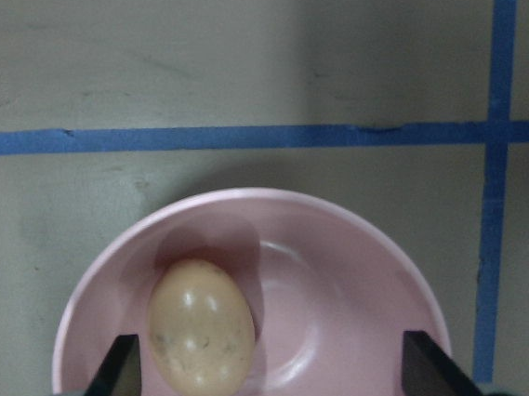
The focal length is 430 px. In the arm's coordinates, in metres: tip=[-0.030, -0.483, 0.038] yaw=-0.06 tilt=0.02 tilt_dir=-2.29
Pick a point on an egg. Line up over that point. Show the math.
Egg: pixel (201, 325)
Going straight down, the gripper lands at: (263, 310)
Gap right in the image ≈ -0.024 m
Gap up in the image ≈ 0.006 m, after correcting for the viewing angle (in raw pixels, the point is below the landing spot)
Image right, in the arm's axes = (cos(yaw), sin(yaw)) = (cos(-0.06), sin(-0.06)) = (0.998, -0.060)
Image up, in the arm's axes = (-sin(yaw), cos(yaw)) = (0.060, 0.998)
Move = gap right × image right + gap up × image up = -0.024 × (0.998, -0.060) + 0.006 × (0.060, 0.998) = (-0.024, 0.007) m
Goal = tip + move = (-0.030, -0.483) + (-0.024, 0.007) = (-0.054, -0.476) m
Length of the move = √((-0.024)² + 0.007²) = 0.025 m
Lined up before the move (within 0.02 m)? 0.025 ≥ 0.02, so no
